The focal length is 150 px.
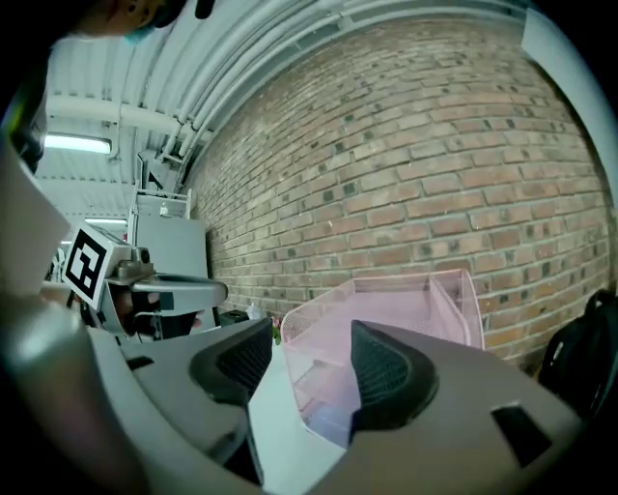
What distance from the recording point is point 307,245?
551 mm

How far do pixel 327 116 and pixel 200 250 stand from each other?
3.775 ft

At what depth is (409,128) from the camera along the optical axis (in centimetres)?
33.7

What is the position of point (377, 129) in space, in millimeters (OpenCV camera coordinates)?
(226, -408, 394)

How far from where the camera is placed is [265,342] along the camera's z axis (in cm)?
8.3

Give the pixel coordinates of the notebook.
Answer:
(328, 420)

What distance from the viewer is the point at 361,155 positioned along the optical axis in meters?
0.431

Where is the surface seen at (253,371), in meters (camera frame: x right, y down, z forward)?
(-0.034, 0.073, 0.067)

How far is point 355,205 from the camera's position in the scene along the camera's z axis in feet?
1.476

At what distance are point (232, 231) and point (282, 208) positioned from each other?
0.453 metres

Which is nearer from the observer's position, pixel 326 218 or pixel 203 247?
pixel 326 218

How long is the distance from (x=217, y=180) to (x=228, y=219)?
453 mm

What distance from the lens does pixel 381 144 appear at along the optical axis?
392 millimetres

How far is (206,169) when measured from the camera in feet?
4.038

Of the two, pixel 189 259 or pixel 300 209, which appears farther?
pixel 189 259

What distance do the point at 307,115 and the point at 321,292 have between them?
30.92 inches

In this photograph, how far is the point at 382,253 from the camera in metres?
0.409

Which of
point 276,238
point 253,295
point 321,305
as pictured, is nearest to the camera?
point 321,305
